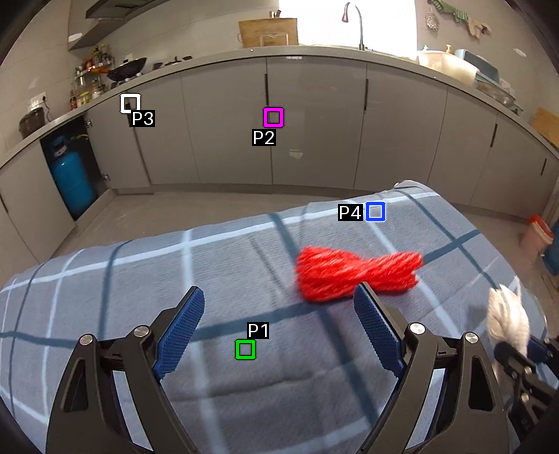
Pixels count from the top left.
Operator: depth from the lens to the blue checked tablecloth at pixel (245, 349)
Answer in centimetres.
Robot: 13.8
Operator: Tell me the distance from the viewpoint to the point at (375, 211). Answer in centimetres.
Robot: 25.4
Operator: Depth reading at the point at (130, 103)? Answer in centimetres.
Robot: 85.6
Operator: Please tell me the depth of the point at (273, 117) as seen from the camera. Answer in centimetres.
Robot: 88.2
